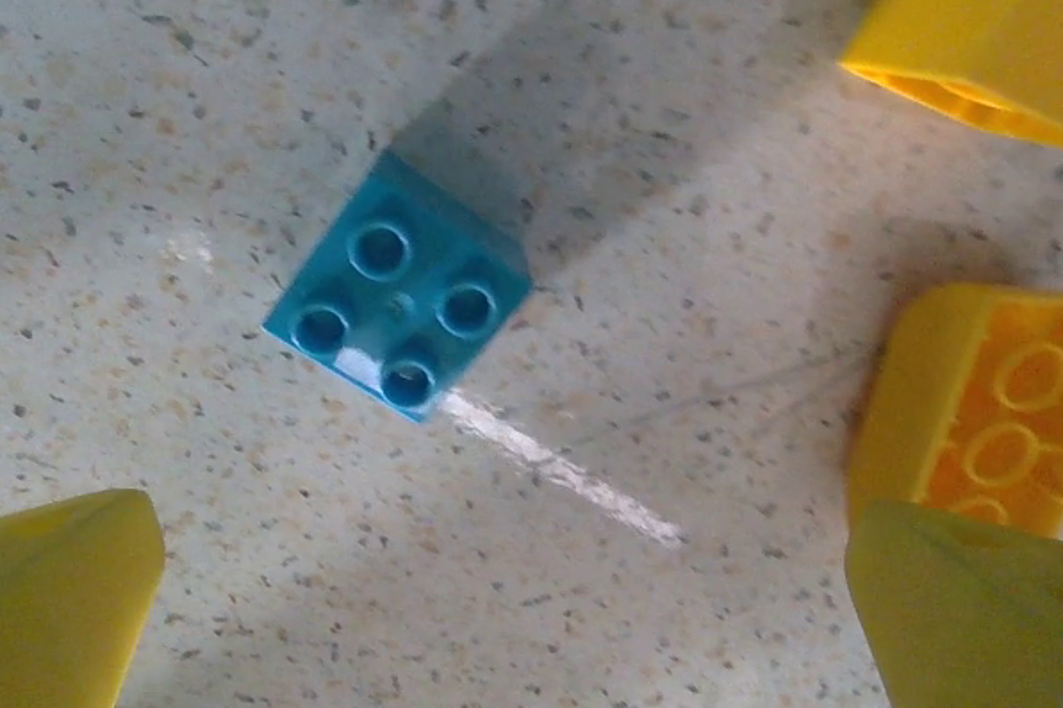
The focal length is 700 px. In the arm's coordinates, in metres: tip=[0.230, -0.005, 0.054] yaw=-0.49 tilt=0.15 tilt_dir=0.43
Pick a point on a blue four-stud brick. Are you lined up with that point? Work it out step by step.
Blue four-stud brick: at (400, 309)
Spot straight below the gripper: (481, 371)
Offset right in the image ≈ -0.014 m
Offset up in the image ≈ 0.022 m
Image right, in the arm's axes = (cos(yaw), sin(yaw)) = (cos(-0.49), sin(-0.49)) = (0.882, -0.471)
Image up, in the arm's axes = (-sin(yaw), cos(yaw)) = (0.471, 0.882)
Move = offset right · image right + offset up · image up = -0.014 · (0.882, -0.471) + 0.022 · (0.471, 0.882) = (-0.002, 0.026) m
Target = tip + move = (0.230, -0.005) + (-0.002, 0.026) = (0.228, 0.021) m
Distance to move = √((-0.002)² + 0.026²) = 0.026 m
Lined up (within 0.02 m)? 0.026 ≥ 0.02, so no
